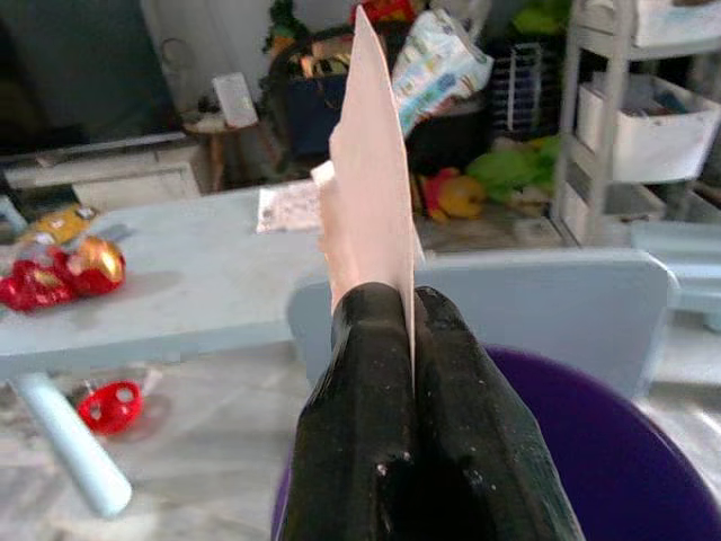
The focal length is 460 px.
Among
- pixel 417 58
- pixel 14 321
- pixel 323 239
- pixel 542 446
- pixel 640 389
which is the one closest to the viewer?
pixel 542 446

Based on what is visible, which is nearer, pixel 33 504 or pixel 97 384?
pixel 33 504

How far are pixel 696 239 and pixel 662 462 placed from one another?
2.936 feet

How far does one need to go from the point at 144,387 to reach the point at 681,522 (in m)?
1.230

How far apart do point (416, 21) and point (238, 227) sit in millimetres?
761

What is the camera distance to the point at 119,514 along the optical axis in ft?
3.095

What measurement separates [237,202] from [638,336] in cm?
83.6

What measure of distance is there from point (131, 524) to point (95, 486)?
0.112 m

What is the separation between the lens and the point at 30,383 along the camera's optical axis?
2.486ft

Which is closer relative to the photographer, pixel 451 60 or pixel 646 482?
pixel 646 482

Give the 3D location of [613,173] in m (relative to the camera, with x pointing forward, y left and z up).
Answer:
(1.117, -0.611, 0.237)

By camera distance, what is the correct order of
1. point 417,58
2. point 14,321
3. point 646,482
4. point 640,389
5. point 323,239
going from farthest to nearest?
point 417,58
point 14,321
point 640,389
point 646,482
point 323,239

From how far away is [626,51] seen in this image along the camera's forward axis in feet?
3.240

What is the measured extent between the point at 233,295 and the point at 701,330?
3.737ft

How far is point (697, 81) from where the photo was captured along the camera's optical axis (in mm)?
1110

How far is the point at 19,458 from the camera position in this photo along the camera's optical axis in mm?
1081

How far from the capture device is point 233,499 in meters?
0.940

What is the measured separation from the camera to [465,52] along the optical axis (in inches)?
44.43

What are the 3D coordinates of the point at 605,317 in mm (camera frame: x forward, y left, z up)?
(437, -232, -46)

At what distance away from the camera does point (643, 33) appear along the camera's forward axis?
0.961m

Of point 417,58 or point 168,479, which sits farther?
point 417,58

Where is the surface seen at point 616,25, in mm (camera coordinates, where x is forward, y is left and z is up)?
(997, -553, 534)

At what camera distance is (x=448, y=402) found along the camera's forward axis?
0.062 metres
